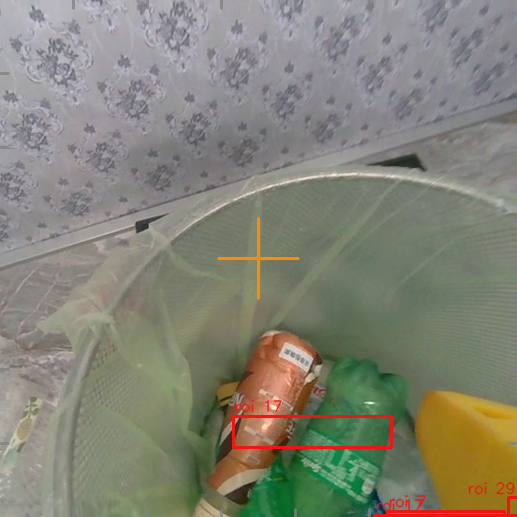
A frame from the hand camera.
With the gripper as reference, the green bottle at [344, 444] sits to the right.
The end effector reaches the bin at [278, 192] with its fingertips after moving 1.6 in right, 0.3 in up and 6.0 in forward.
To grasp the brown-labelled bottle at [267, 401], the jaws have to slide right.
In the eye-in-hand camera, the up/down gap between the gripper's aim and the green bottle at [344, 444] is 7.3 in down.
